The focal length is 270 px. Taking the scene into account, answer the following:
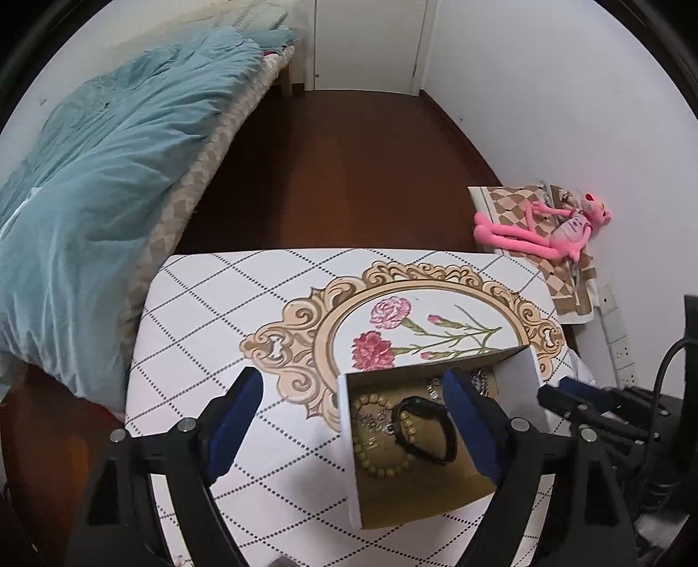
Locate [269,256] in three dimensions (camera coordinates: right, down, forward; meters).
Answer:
(-0.100, -0.049, 0.314)

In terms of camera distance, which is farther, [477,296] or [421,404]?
[477,296]

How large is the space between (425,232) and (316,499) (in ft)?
3.100

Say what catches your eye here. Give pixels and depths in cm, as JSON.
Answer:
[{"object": "tablecloth", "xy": [209, 314], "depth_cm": 27.2}]

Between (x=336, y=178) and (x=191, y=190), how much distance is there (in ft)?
2.597

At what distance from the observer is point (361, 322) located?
0.282m

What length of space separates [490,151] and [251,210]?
1178mm

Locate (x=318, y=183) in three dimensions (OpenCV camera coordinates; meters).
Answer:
(-0.138, -0.478, 1.061)

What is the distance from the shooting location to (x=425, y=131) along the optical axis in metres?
1.412

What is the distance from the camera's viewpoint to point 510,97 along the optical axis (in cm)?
79.9

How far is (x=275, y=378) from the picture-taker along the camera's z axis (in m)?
0.247

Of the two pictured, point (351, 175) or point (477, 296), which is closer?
point (477, 296)

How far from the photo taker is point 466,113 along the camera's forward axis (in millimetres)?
1200

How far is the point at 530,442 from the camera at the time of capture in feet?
0.197

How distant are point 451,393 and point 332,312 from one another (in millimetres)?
194

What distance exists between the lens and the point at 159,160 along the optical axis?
29.3cm

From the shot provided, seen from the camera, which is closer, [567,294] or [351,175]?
[567,294]

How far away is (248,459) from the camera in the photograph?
206 mm
